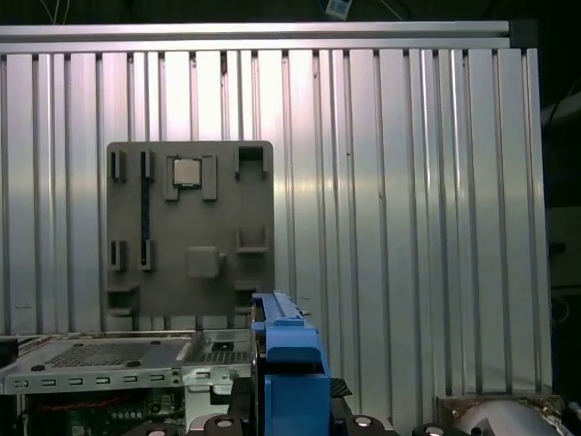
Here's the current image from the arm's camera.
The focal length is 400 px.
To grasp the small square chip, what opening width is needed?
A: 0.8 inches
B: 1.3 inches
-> B
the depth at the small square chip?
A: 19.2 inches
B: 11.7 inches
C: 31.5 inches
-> A
